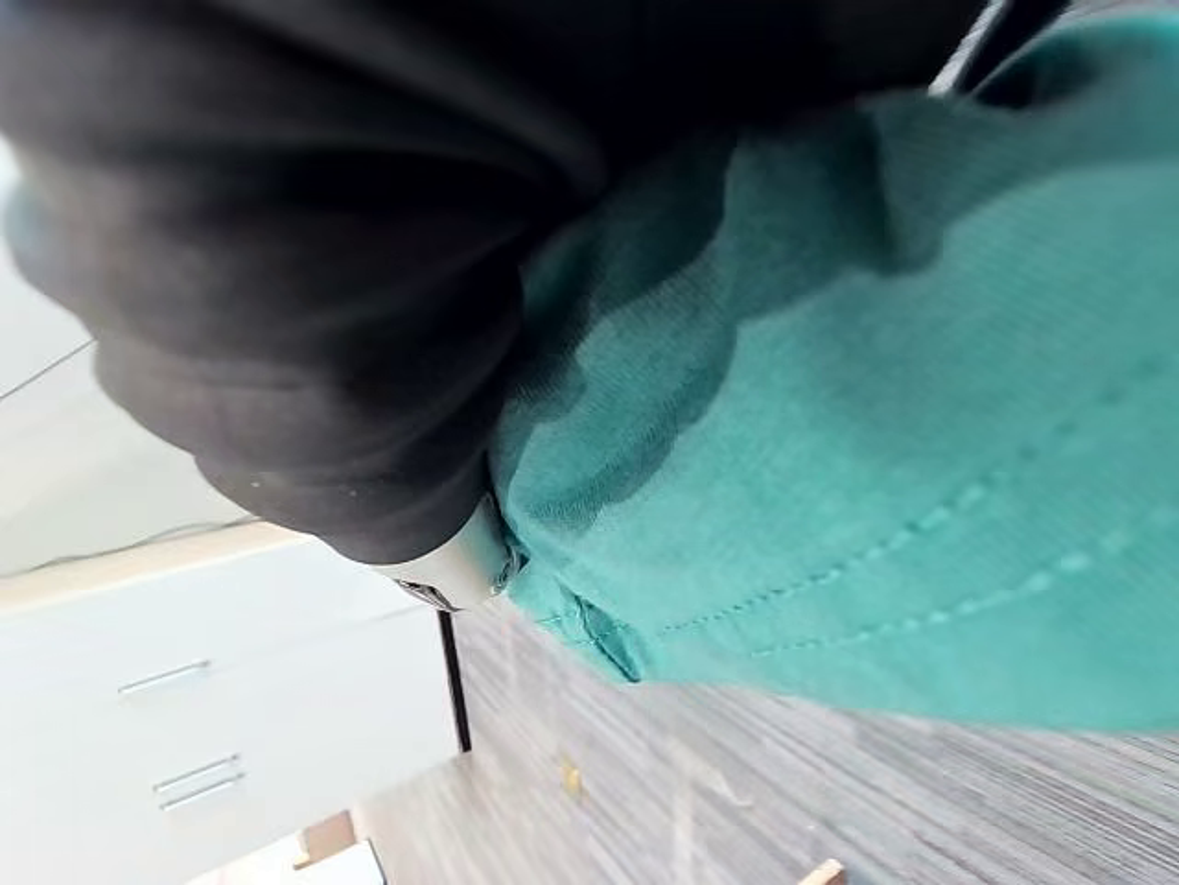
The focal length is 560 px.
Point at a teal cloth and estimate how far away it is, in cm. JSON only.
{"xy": [837, 447], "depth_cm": 6.8}
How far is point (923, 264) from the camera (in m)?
0.062
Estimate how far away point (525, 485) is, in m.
0.084
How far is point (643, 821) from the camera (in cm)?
127.2
